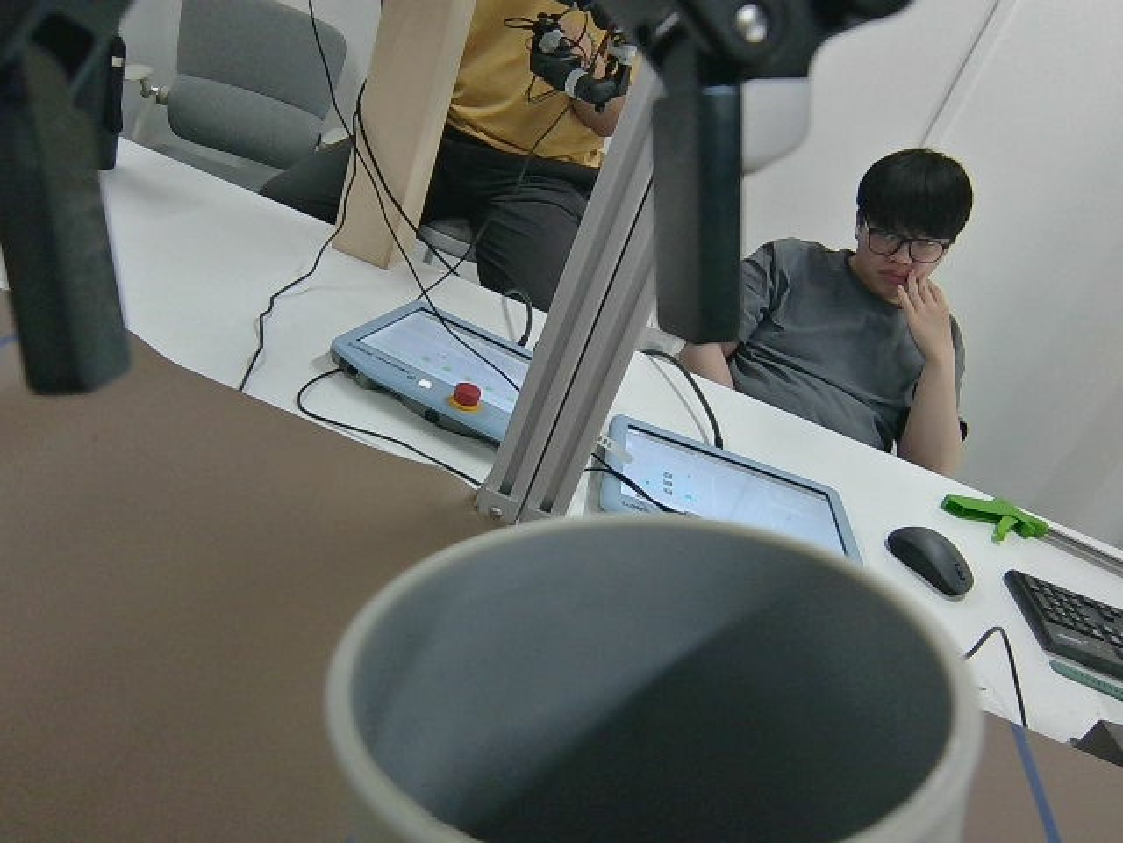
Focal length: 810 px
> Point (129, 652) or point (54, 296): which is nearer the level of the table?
point (129, 652)
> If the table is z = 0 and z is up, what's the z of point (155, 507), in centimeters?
0.0
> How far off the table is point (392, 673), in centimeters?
26.3
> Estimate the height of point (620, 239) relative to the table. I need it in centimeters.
23.1
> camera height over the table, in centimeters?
35.9
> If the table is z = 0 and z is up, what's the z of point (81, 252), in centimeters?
25.4
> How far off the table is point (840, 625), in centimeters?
28.7
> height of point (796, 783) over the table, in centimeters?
25.7
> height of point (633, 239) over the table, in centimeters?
23.4
